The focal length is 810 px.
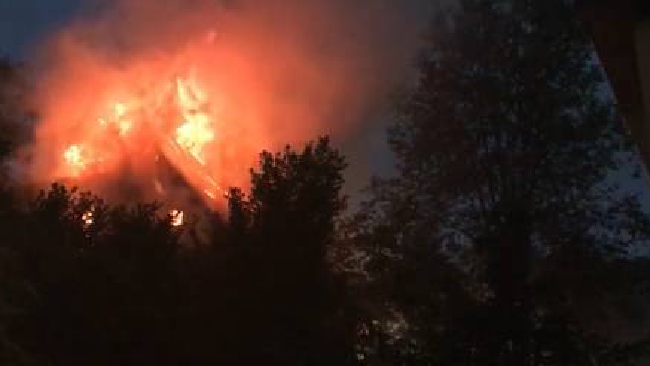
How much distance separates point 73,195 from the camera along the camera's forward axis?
550 inches

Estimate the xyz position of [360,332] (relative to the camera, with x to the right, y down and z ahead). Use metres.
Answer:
(0.51, 2.12, 11.48)

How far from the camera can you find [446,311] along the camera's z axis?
55.1 ft

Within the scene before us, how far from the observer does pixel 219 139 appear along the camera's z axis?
4556 cm

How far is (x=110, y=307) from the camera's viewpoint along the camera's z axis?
10.4m

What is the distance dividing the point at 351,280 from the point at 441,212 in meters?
6.55

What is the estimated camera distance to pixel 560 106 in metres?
19.2

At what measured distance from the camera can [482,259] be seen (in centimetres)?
1827

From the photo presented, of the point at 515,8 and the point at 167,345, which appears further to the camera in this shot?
the point at 515,8

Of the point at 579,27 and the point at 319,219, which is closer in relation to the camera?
the point at 319,219

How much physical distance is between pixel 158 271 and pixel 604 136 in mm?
12276

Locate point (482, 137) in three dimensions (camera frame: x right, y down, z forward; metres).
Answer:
(3.81, -1.10, 19.47)

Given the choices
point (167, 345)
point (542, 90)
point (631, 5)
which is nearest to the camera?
point (167, 345)

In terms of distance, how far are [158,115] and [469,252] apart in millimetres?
30178

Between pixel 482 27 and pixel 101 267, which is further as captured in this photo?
pixel 482 27

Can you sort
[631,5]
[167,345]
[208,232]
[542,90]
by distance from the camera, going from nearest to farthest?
[167,345]
[208,232]
[631,5]
[542,90]

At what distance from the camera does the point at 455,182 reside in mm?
19251

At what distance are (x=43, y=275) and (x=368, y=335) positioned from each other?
14.9ft

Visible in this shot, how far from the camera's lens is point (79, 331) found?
10175mm

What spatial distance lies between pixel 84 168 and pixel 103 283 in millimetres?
31893

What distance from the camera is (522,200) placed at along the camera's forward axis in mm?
18906

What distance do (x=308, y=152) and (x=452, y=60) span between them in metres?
8.81

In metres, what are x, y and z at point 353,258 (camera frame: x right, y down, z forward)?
(0.53, 1.40, 15.08)
